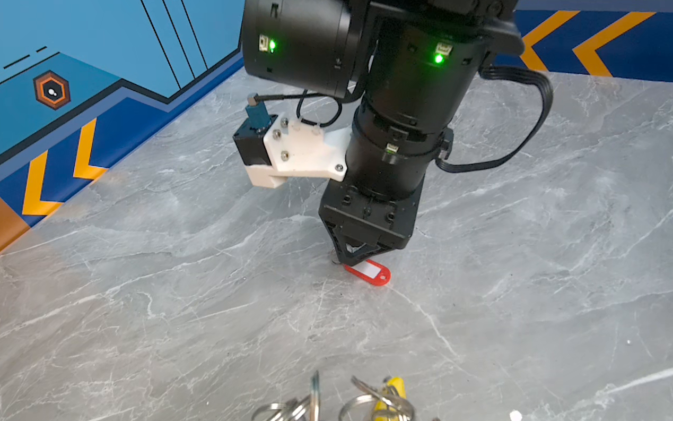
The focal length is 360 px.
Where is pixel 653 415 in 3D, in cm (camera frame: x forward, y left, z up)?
(23.6, -20.3, -12.4)

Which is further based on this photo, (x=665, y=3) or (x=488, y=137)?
(x=665, y=3)

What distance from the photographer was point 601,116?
1.498 feet

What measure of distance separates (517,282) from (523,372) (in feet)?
0.249

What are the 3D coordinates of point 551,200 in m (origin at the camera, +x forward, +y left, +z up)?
(0.374, -0.213, 0.008)

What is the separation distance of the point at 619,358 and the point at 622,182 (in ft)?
0.615

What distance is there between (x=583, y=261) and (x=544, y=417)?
0.455 feet

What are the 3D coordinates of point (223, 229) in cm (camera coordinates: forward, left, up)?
(40.6, 13.3, -2.1)

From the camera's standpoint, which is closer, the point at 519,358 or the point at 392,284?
the point at 519,358

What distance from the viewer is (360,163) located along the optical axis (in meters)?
0.245

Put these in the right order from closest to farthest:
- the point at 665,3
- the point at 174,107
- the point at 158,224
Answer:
1. the point at 158,224
2. the point at 665,3
3. the point at 174,107

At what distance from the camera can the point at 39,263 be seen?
0.407 meters

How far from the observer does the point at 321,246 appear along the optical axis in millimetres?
370

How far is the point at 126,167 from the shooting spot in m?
0.527

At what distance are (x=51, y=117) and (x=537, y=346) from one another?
633 mm

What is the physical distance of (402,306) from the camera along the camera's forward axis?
1.020 feet

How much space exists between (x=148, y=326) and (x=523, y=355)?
0.326 meters

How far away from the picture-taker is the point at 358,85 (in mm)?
218

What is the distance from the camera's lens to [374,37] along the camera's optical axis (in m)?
0.193

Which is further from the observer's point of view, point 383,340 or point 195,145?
point 195,145

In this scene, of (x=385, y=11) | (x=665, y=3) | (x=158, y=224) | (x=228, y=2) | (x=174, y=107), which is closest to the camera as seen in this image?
(x=385, y=11)

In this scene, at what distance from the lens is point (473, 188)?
39.9 cm

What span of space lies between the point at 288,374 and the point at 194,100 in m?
0.568
